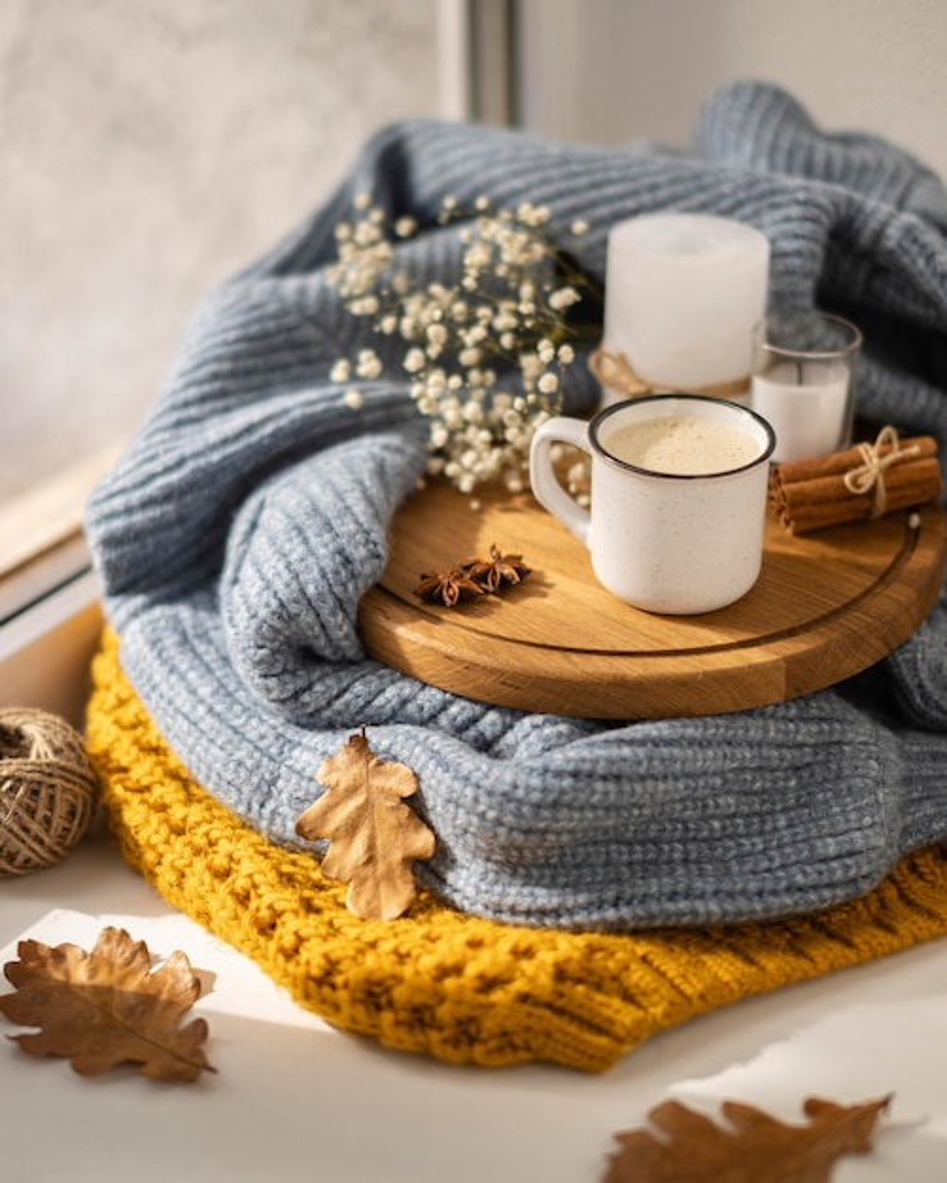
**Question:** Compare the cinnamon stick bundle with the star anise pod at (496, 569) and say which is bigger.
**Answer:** the cinnamon stick bundle

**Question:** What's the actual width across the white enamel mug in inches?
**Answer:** 3.7 inches

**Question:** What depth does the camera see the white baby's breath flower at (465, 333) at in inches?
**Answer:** 38.0 inches

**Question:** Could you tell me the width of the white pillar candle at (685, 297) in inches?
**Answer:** 3.0 inches

